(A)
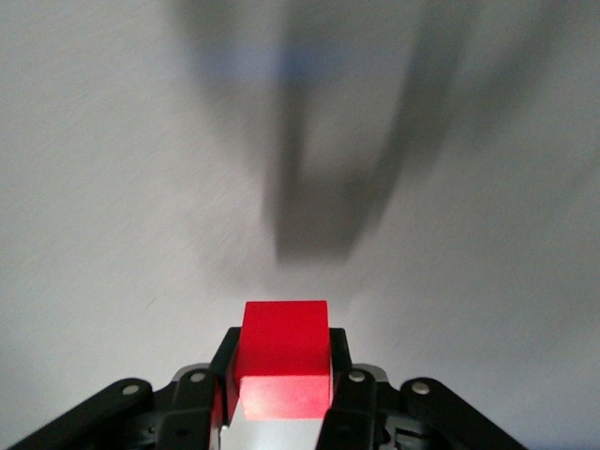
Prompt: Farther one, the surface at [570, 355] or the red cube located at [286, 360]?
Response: the surface at [570, 355]

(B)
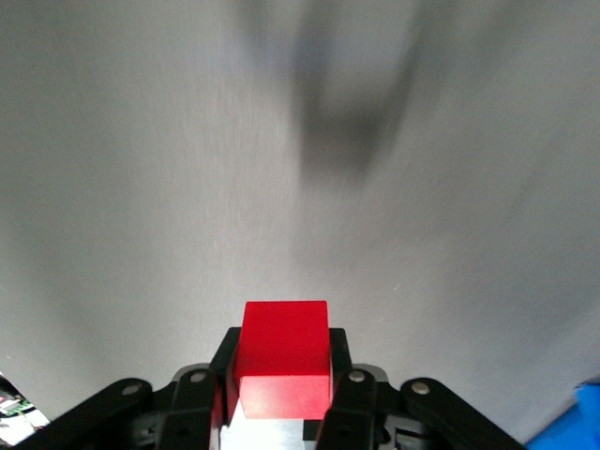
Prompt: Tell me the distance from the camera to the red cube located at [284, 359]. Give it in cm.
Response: 13.2 cm

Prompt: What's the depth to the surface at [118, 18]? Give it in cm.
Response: 15.2 cm

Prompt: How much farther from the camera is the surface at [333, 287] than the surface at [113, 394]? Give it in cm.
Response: 15.8 cm

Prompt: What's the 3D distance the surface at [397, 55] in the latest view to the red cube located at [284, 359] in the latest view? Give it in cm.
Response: 13.5 cm

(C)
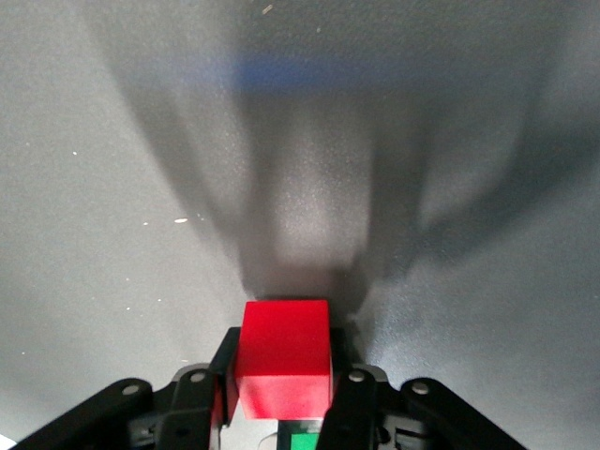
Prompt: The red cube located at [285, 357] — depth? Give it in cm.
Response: 13.0 cm

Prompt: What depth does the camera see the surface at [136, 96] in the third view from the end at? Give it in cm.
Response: 13.1 cm

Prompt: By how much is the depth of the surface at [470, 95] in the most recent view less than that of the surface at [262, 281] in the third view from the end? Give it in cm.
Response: 10.4 cm

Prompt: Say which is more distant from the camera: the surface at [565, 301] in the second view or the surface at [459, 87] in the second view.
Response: the surface at [565, 301] in the second view

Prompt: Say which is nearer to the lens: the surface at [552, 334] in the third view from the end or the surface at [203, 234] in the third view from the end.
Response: the surface at [203, 234] in the third view from the end

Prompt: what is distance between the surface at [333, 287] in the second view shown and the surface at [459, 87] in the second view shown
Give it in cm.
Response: 15.5 cm

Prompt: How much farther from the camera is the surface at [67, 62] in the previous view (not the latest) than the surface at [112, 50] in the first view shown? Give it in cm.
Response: 4.4 cm

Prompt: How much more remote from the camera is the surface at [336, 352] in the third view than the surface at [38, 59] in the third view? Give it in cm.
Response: 3.6 cm

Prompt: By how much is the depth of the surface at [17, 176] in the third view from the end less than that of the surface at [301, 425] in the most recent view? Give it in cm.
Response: 3.2 cm

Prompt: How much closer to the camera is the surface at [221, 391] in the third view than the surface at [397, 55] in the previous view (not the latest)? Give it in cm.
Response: 3.3 cm

